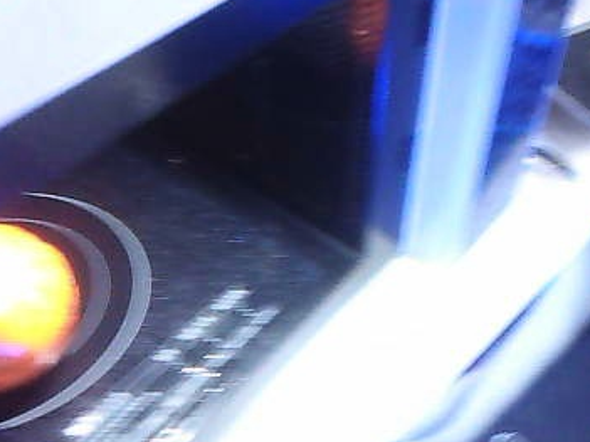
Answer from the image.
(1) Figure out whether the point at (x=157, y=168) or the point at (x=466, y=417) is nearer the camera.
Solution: the point at (x=157, y=168)
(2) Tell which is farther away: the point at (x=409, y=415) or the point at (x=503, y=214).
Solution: the point at (x=503, y=214)
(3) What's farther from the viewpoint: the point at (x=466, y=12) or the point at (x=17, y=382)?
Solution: the point at (x=17, y=382)
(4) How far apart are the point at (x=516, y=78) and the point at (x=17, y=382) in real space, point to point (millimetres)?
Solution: 281 millimetres
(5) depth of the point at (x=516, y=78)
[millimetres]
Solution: 364 millimetres
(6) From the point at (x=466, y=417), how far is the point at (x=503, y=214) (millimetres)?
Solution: 172 millimetres
